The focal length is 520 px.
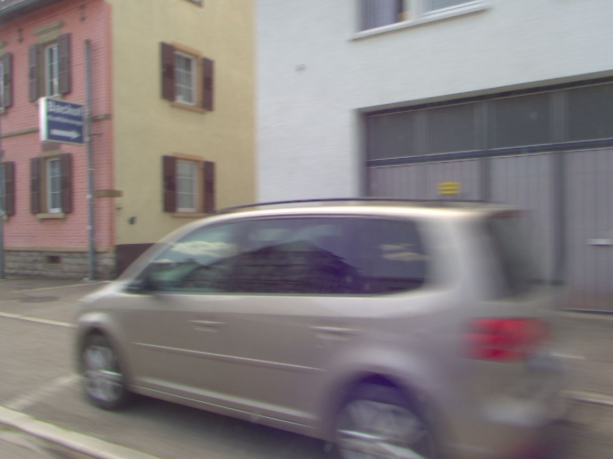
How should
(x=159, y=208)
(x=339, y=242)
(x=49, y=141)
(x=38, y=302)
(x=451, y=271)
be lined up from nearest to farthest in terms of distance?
(x=451, y=271), (x=339, y=242), (x=38, y=302), (x=49, y=141), (x=159, y=208)

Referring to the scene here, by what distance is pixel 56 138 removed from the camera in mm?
12795

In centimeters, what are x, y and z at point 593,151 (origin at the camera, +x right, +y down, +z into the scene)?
(419, -109, 731)

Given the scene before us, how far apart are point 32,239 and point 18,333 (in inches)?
338

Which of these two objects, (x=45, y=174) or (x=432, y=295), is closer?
(x=432, y=295)

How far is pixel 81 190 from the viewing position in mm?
14092

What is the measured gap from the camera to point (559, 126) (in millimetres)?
7572

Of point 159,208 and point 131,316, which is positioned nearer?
point 131,316

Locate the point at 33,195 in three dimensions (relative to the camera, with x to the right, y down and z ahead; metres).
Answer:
(-7.82, -0.94, 15.21)

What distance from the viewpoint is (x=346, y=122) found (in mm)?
9264

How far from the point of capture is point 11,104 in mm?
15799

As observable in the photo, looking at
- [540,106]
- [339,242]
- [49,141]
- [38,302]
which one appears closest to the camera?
[339,242]

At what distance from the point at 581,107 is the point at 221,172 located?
448 inches

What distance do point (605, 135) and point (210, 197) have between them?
11473 mm

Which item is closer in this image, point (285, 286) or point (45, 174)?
point (285, 286)

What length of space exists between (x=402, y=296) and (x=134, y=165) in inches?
494

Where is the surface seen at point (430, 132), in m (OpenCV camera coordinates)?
(2.14, -1.61, 8.77)

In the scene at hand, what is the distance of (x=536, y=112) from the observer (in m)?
7.81

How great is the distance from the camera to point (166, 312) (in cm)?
388

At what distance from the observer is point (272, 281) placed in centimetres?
367

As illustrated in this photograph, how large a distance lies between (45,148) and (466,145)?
1198 centimetres

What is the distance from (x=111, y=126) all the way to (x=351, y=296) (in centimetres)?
1204

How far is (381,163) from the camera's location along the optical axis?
923cm
